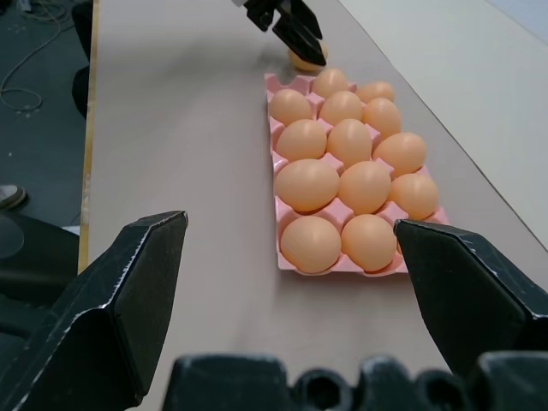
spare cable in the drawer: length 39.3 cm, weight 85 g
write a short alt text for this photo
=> a robot gripper's view of eggs sitting in a tray on a table.
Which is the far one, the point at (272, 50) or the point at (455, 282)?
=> the point at (272, 50)
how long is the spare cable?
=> 39.3 cm
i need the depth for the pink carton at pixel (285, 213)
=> roughly 0.244 m
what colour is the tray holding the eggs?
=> the tray is pink.
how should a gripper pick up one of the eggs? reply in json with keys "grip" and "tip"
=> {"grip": "gentle", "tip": "close slowly around the sides and lift straight up so the shell doesn't crack"}
